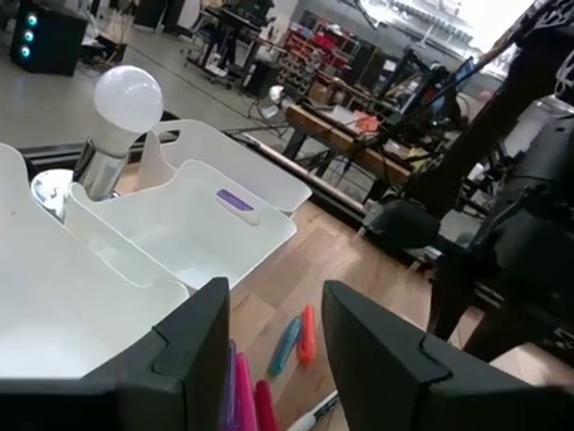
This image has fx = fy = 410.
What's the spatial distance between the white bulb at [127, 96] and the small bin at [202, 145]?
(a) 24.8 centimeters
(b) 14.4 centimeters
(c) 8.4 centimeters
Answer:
a
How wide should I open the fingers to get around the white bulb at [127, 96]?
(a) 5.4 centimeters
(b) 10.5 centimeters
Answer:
a
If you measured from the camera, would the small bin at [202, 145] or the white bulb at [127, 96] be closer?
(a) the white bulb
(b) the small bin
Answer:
a
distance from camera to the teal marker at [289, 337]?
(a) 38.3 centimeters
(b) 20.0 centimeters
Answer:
a
